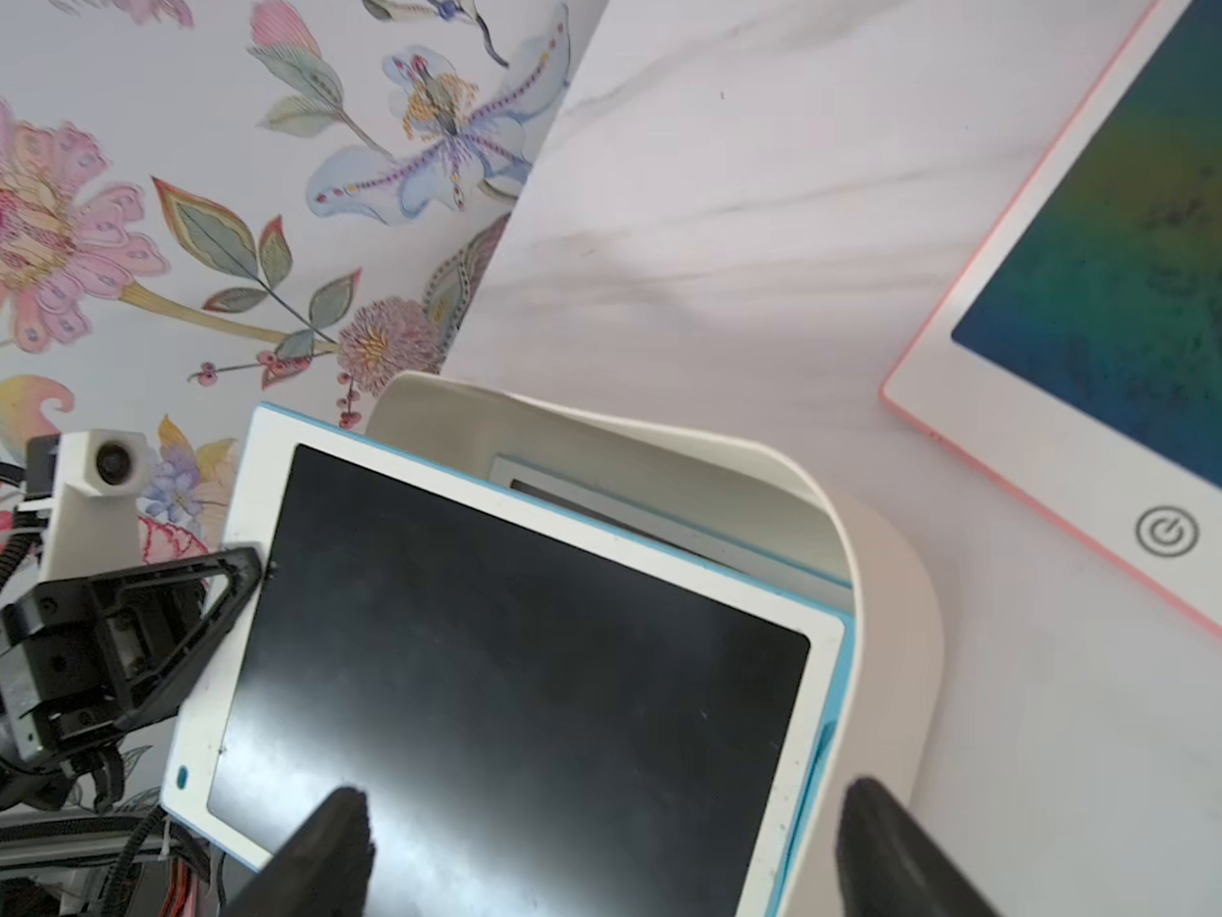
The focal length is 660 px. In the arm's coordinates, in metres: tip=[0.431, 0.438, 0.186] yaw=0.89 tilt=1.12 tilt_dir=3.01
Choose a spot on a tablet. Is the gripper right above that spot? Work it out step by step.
Tablet: pixel (567, 696)
Where the gripper would land: (996, 810)
Offset right in the picture: about -0.109 m
Offset up in the picture: about 0.031 m
Picture right, in the arm's axes = (cos(yaw), sin(yaw)) = (cos(0.89), sin(0.89)) = (0.629, 0.777)
Picture up, in the arm's axes = (-sin(yaw), cos(yaw)) = (-0.777, 0.629)
Move = offset right * picture right + offset up * picture up = -0.109 * (0.629, 0.777) + 0.031 * (-0.777, 0.629) = (-0.093, -0.065) m
Target = tip + move = (0.431, 0.438) + (-0.093, -0.065) = (0.338, 0.373) m
Distance to move = sqrt((-0.093)^2 + (-0.065)^2) = 0.113 m
Lined up (within 0.02 m)? 0.113 >= 0.02, so no
